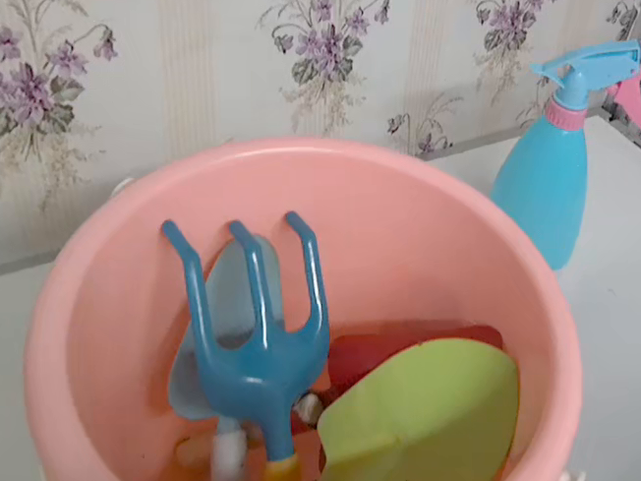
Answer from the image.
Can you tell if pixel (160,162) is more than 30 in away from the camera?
No
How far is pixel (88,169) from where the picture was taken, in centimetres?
53.7 cm
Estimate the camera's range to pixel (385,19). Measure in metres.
0.573 m
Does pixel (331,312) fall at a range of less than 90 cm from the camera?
Yes
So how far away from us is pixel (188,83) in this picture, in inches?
20.7 in
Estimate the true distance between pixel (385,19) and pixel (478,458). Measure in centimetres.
39.0 cm
